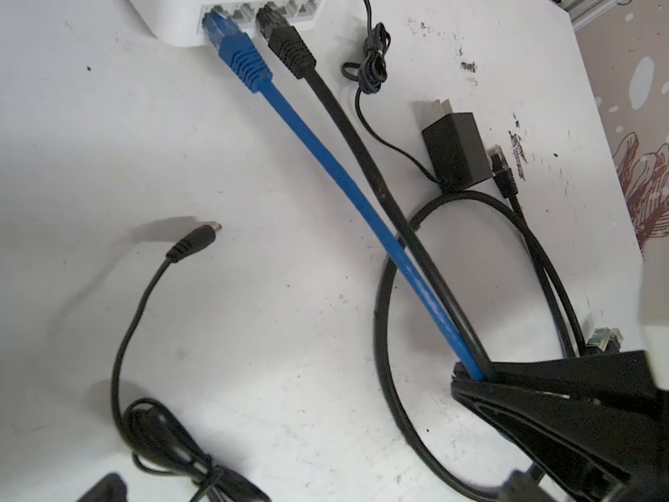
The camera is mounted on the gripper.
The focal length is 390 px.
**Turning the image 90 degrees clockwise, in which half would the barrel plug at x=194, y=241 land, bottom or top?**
top

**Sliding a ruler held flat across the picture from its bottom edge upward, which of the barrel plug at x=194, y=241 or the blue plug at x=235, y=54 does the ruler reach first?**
the barrel plug

